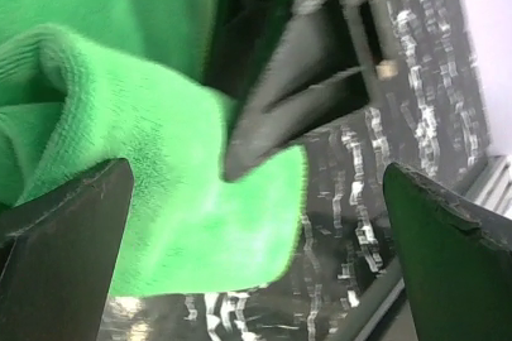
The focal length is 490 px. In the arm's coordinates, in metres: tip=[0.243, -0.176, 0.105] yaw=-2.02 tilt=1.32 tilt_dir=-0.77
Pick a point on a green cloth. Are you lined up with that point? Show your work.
Green cloth: at (66, 52)
Spot straight below the gripper: (184, 187)
Error right in the image ≈ -0.051 m
Error up in the image ≈ 0.031 m
Image right, in the arm's axes = (cos(yaw), sin(yaw)) = (cos(-2.02), sin(-2.02)) = (-0.434, -0.901)
Image up, in the arm's axes = (-sin(yaw), cos(yaw)) = (0.901, -0.434)
Move = error right × image right + error up × image up = -0.051 × (-0.434, -0.901) + 0.031 × (0.901, -0.434) = (0.050, 0.032) m
New position = tip + move = (0.243, -0.176) + (0.050, 0.032) = (0.293, -0.144) m
Distance to move = √(0.050² + 0.032²) = 0.059 m
Lined up (within 0.02 m)? 0.059 ≥ 0.02, so no
